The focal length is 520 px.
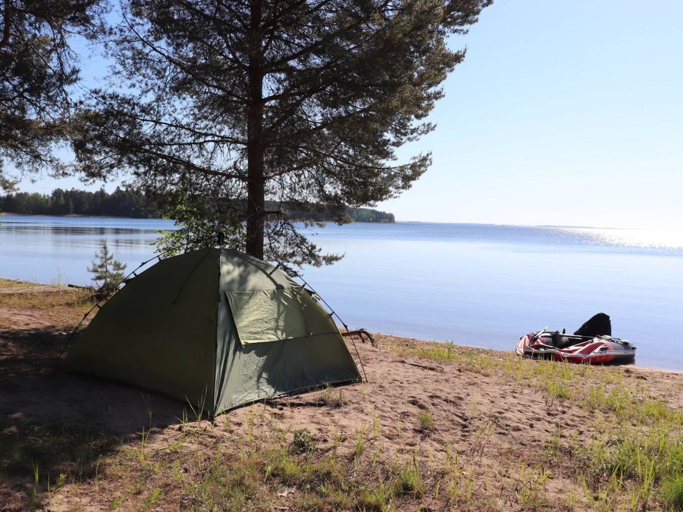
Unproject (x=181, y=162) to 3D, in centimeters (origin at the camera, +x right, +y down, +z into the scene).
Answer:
(-298, -174, 956)

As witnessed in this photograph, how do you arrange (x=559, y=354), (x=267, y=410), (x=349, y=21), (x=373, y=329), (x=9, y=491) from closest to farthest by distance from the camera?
(x=9, y=491)
(x=267, y=410)
(x=349, y=21)
(x=559, y=354)
(x=373, y=329)

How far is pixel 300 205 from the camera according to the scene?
10464mm

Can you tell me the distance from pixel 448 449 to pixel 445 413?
1.27m

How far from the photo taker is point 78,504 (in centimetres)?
380

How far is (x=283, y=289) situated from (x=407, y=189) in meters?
4.85

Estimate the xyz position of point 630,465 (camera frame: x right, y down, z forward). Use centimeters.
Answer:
(269, 195, 487)

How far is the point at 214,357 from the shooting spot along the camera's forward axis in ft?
19.6

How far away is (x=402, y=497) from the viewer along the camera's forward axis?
4204mm

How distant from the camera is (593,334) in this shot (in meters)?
14.9

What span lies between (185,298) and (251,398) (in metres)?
1.51

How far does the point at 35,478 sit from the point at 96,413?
1548 mm

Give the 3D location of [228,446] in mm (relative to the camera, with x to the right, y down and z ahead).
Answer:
(-1087, 1831, 4968)

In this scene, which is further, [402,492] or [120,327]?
[120,327]

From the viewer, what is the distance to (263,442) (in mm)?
5074

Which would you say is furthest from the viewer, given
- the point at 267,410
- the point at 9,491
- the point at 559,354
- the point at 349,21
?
the point at 559,354

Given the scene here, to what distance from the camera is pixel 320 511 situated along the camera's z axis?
396cm

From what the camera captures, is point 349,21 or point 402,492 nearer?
point 402,492

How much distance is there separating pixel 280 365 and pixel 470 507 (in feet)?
10.5

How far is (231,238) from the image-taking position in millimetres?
11603

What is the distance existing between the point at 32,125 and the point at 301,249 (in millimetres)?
5453

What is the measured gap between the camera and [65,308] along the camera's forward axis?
40.7 ft

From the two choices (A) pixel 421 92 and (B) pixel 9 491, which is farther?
(A) pixel 421 92
